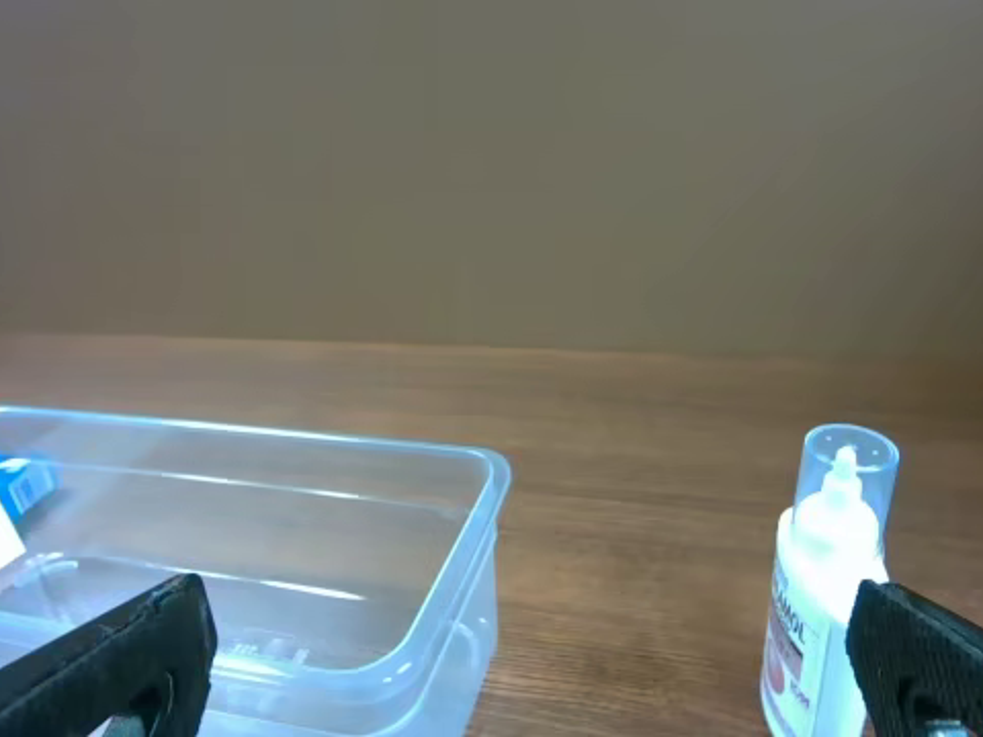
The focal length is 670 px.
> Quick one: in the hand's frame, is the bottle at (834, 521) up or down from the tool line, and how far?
6.9 centimeters down
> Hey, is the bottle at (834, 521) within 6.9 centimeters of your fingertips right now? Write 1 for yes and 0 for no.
0
